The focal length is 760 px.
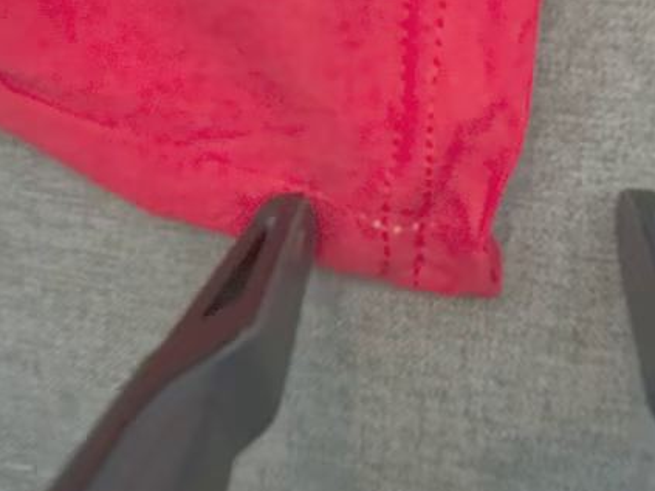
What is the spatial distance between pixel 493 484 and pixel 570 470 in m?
0.011

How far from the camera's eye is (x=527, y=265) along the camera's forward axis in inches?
4.14

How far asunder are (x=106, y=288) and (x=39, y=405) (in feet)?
0.076

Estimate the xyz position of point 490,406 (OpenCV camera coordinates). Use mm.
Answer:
(23, 23, 109)

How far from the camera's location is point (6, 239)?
13.1cm

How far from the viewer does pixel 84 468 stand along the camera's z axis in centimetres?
7.2

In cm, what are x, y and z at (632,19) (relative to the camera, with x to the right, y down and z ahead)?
(4.2, -3.1, 9.9)

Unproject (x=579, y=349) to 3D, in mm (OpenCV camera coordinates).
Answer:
(35, 14, 104)

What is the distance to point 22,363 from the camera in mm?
133

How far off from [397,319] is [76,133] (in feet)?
0.187

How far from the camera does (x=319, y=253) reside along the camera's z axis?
11.3 cm

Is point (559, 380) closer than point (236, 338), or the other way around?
point (236, 338)

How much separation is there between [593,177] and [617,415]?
0.108ft

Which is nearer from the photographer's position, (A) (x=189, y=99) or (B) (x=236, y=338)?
(B) (x=236, y=338)

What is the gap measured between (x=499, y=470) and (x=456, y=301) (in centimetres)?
2.5

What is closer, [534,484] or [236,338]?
[236,338]

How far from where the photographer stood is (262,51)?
11.0cm

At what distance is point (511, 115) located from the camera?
10.1 centimetres

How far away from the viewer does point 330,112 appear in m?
0.107

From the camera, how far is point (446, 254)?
0.348 ft
